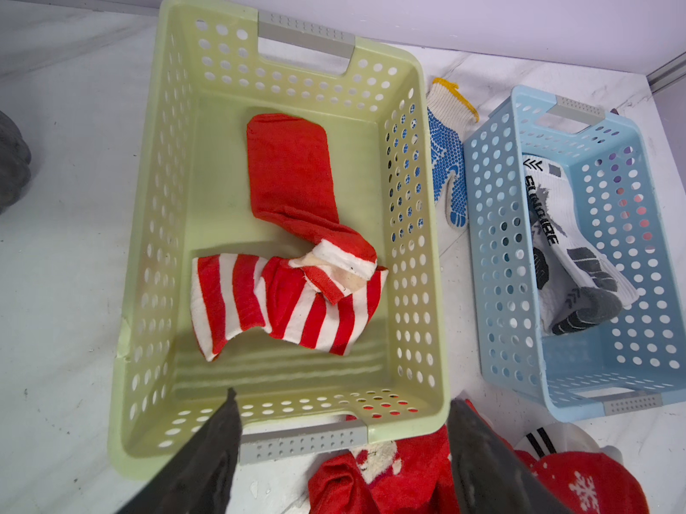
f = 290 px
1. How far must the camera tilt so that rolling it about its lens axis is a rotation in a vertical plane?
70°
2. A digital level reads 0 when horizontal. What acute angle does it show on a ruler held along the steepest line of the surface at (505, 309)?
87°
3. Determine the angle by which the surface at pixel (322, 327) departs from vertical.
86°
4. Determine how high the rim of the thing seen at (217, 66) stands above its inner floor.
3.2 inches
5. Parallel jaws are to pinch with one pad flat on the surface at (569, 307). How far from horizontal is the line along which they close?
23°
